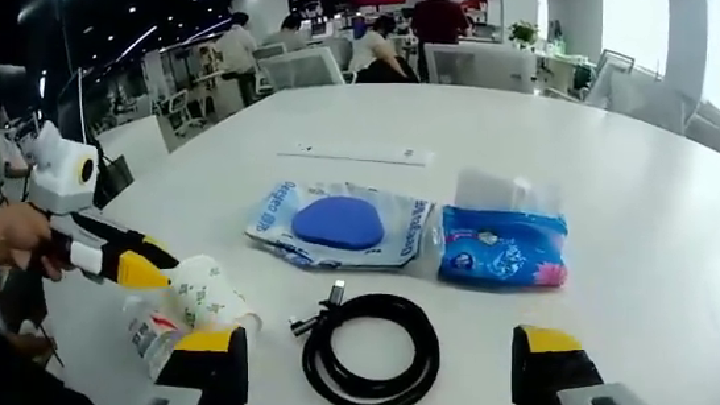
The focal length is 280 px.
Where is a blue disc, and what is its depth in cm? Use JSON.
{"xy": [342, 222], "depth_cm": 33.2}
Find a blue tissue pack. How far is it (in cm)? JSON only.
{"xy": [491, 247], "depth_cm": 25.8}
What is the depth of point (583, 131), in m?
0.561
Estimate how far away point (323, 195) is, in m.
0.376
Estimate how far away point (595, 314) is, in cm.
20.1
